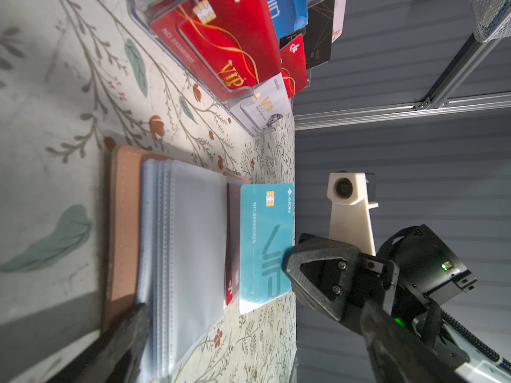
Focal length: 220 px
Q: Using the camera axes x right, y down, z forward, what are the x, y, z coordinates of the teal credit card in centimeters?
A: (0.9, 3.3, 16.1)
